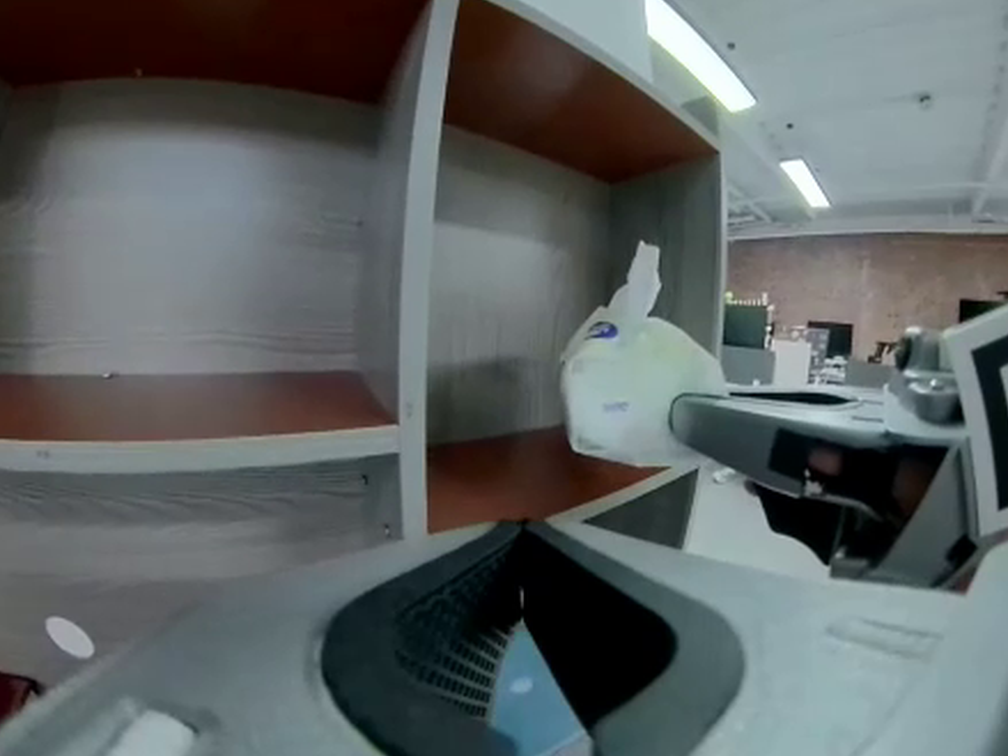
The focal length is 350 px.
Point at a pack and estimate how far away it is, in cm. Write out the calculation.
Position in the image: (630, 394)
Opposite edges: (645, 244), (645, 467)
Span in the image = 467 - 244 = 223 px
Real span ~ 12.4 cm
Distance from the camera = focal length * real span / span in the image = 350 * 12.4 / 223 = 19.5 cm
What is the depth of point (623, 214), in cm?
34.5
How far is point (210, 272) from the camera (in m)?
0.173
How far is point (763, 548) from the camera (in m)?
1.468
